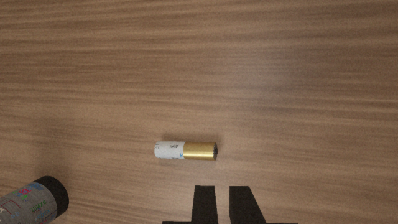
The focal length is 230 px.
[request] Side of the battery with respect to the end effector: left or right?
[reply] left
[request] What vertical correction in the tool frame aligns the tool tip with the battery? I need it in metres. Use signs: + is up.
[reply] 0.017
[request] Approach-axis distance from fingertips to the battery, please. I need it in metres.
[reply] 0.047
